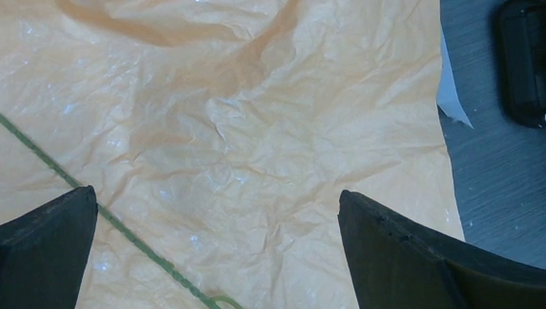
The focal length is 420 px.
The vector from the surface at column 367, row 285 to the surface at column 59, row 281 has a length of 8.8 centimetres.
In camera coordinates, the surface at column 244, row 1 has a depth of 33.4 centimetres.
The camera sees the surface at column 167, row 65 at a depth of 34.7 centimetres.
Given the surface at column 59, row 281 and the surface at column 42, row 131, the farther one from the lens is the surface at column 42, row 131.
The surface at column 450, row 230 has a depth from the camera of 40.7 centimetres.
